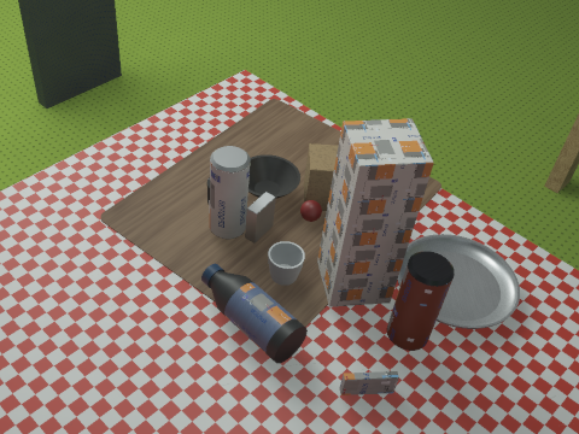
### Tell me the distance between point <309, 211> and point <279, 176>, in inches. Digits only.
4

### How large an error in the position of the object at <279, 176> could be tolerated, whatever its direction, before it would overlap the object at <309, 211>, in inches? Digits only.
1

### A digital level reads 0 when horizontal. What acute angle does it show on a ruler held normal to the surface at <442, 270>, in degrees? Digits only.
90

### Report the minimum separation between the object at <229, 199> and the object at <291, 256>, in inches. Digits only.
3

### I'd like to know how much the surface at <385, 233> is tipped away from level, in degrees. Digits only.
90

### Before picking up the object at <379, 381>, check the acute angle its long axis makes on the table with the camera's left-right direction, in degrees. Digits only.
7

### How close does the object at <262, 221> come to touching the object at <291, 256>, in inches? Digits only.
2

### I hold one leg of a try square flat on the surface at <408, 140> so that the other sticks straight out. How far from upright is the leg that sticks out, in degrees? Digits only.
0

